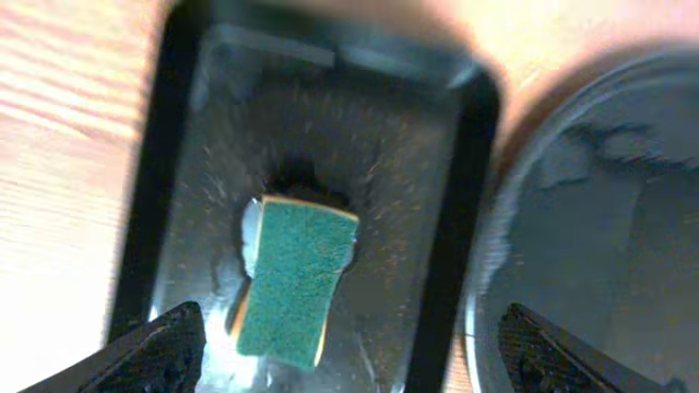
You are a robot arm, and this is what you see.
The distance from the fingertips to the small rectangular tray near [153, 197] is 15.2cm.
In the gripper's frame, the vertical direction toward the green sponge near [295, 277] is down.
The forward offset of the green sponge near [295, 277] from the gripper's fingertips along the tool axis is 9.1cm.
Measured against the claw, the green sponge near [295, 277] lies left.
